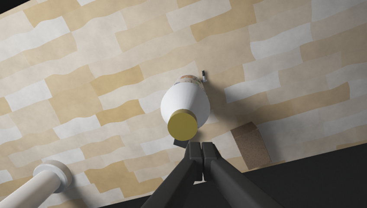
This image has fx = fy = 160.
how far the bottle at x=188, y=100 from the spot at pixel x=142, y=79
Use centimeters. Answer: Straight line: 19.5 cm.
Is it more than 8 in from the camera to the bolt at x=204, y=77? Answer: Yes.
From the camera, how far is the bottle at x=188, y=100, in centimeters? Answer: About 18.9 cm from the camera.
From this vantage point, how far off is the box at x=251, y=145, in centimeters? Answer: Approximately 33.7 cm.
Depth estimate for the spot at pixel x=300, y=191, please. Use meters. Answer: Roughly 1.110 m.
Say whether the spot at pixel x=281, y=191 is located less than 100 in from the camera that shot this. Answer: Yes.
